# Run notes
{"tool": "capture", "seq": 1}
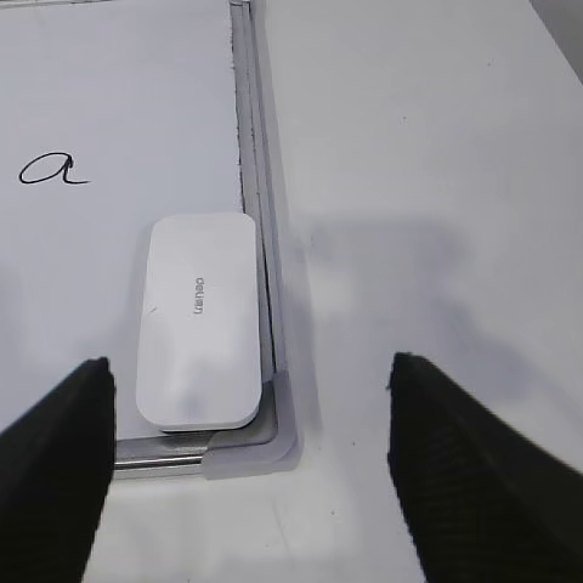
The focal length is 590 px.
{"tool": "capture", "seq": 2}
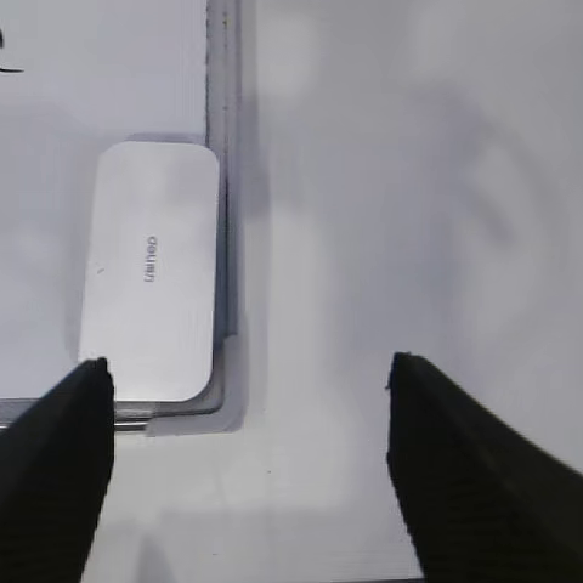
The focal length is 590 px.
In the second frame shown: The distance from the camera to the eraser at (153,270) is 0.292 meters.
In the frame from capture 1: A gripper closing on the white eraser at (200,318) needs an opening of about 0.063 meters.
